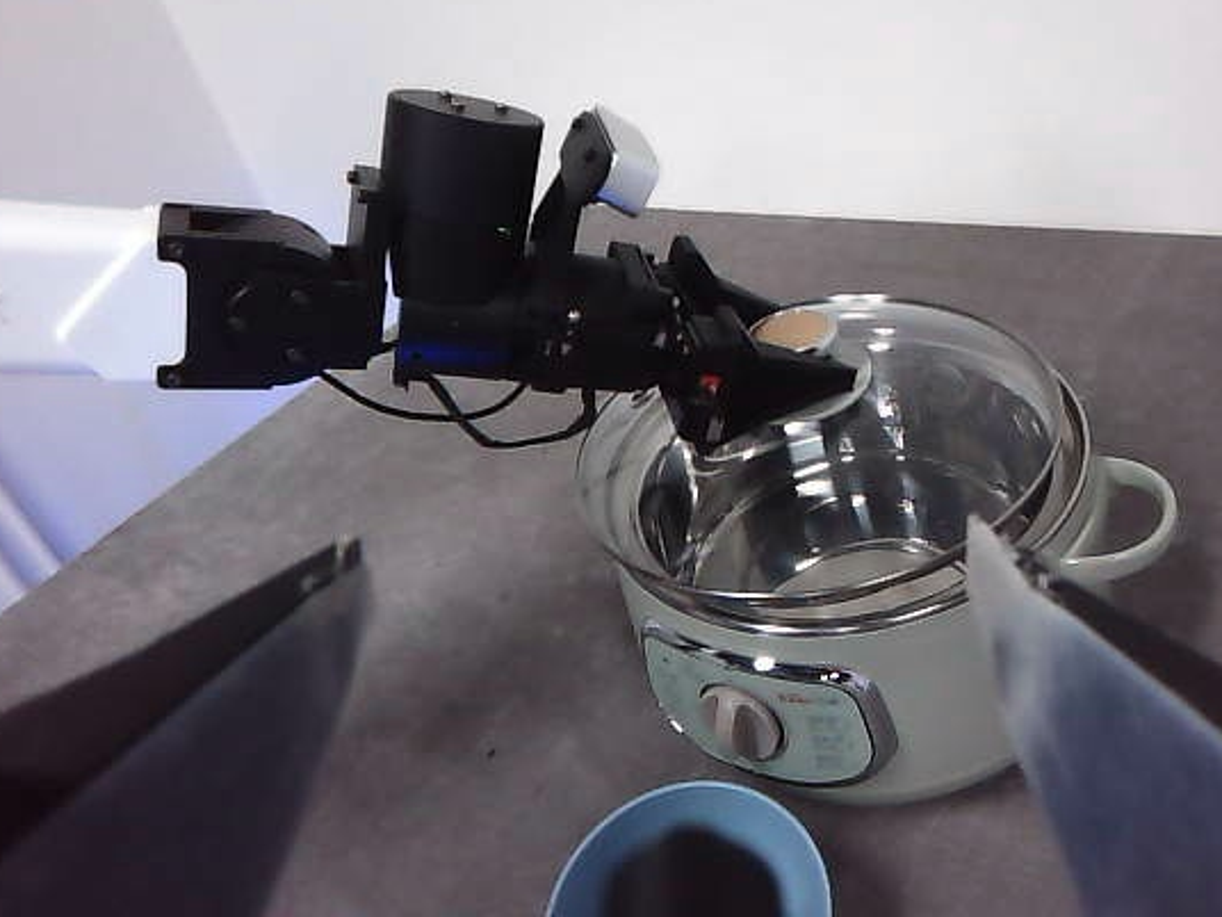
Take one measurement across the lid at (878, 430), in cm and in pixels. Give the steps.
Physical span: about 23.1 cm
Edge pixels: (618, 558), (1036, 354)
Apparent span = sqrt((1036 - 618)^2 + (558 - 354)^2) = 465 px
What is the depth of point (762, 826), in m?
0.458
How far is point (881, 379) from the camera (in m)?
0.563
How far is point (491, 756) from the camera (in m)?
0.573
